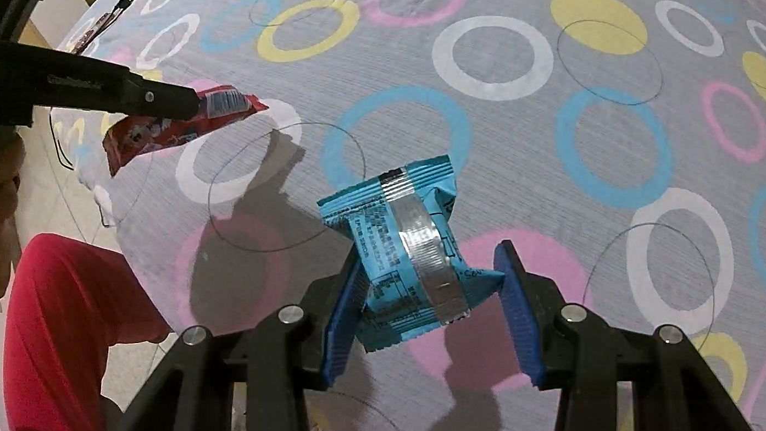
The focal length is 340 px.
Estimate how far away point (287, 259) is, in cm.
19.4
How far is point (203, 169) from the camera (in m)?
0.227
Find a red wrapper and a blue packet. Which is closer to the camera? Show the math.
Red wrapper: at (215, 116), depth: about 17.2 cm
Blue packet: at (395, 215), depth: about 10.4 cm
Compare the depths: 10.4 < 17.2
Closer: blue packet
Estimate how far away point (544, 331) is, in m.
0.070
